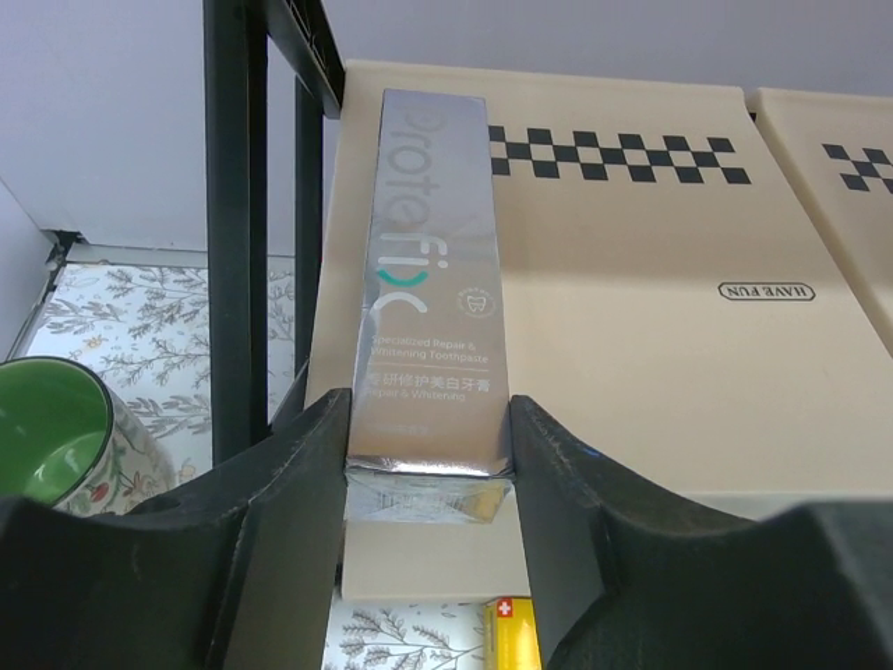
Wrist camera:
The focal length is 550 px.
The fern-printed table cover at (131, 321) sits 40.9 cm from the gripper's fingertips.
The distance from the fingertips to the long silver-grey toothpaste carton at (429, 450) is 1.7 cm.
